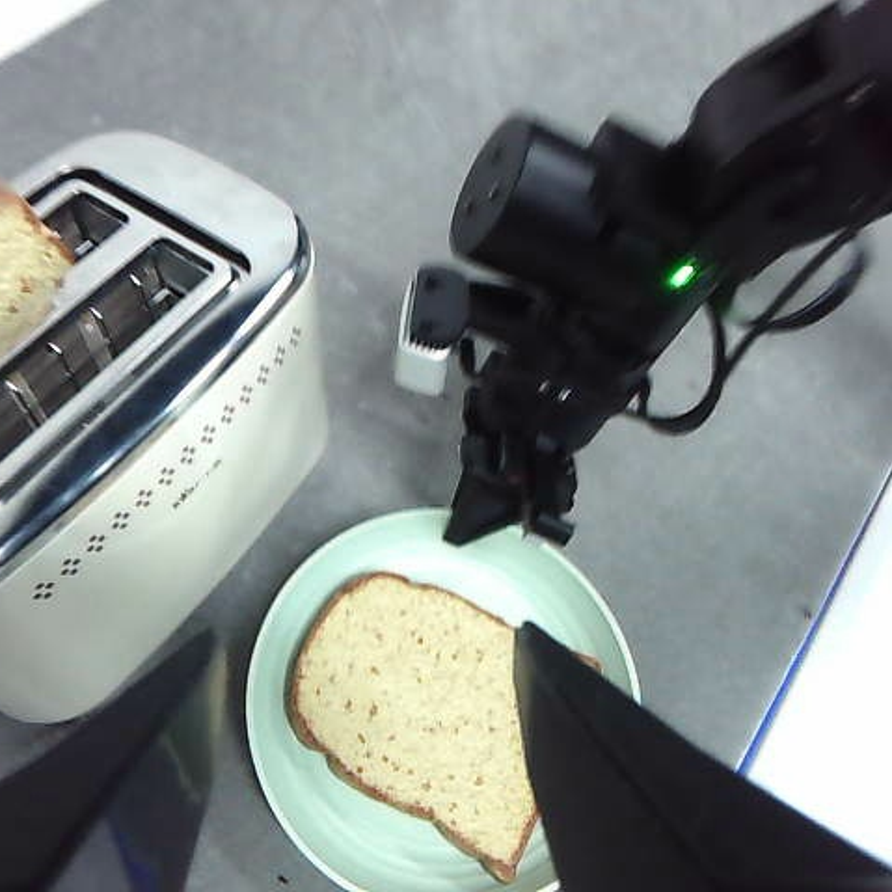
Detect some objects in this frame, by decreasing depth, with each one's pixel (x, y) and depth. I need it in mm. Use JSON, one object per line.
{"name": "bread slice", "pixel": [405, 688], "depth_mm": 435}
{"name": "light green plate", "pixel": [364, 844], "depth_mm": 416}

